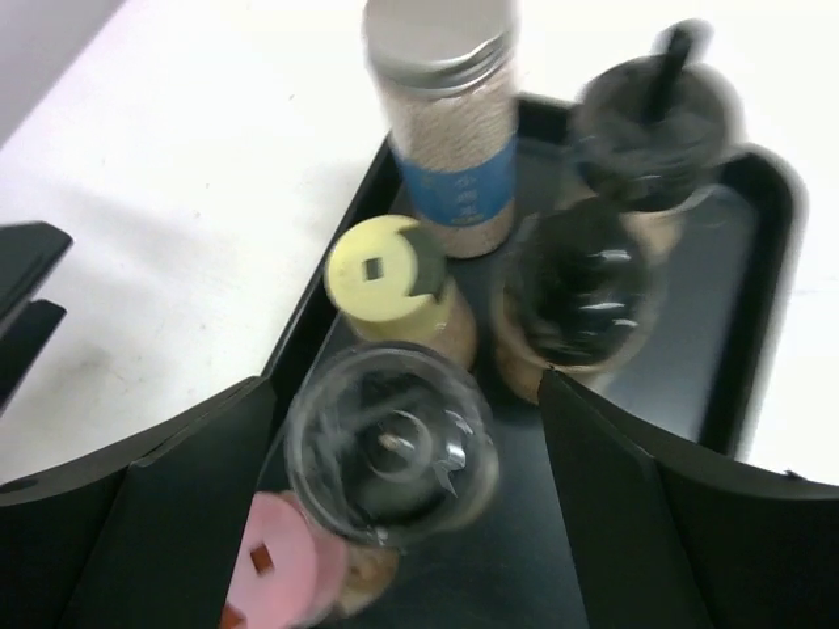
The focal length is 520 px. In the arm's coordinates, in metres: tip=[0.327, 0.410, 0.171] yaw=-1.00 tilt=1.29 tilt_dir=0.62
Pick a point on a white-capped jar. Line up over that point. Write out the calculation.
White-capped jar: pixel (438, 53)
Going straight down, the gripper lands at: (409, 392)
Offset right in the picture ≈ 0.015 m
Offset up in the picture ≈ 0.114 m
Picture right, in the arm's axes = (cos(yaw), sin(yaw)) = (cos(-1.00), sin(-1.00)) = (0.540, -0.841)
Picture up, in the arm's axes = (-sin(yaw), cos(yaw)) = (0.841, 0.540)
Move = offset right × picture right + offset up × picture up = 0.015 × (0.540, -0.841) + 0.114 × (0.841, 0.540) = (0.104, 0.049) m
New position = tip + move = (0.327, 0.410) + (0.104, 0.049) = (0.431, 0.459) m
Distance to move = √(0.104² + 0.049²) = 0.115 m
Already lined up (within 0.02 m)? 0.115 ≥ 0.02, so no
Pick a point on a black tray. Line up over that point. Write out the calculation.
Black tray: pixel (502, 573)
Going straight down, the gripper lands at: (409, 392)
Offset right in the picture ≈ 0.021 m
Offset up in the picture ≈ -0.056 m
Picture right, in the arm's axes = (cos(yaw), sin(yaw)) = (cos(-1.00), sin(-1.00)) = (0.540, -0.841)
Picture up, in the arm's axes = (-sin(yaw), cos(yaw)) = (0.841, 0.540)
Move = offset right × picture right + offset up × picture up = 0.021 × (0.540, -0.841) + (-0.056) × (0.841, 0.540) = (-0.036, -0.048) m
New position = tip + move = (0.327, 0.410) + (-0.036, -0.048) = (0.291, 0.362) m
Distance to move = √((-0.036)² + (-0.048)²) = 0.060 m
Already lined up (within 0.02 m)? 0.060 ≥ 0.02, so no
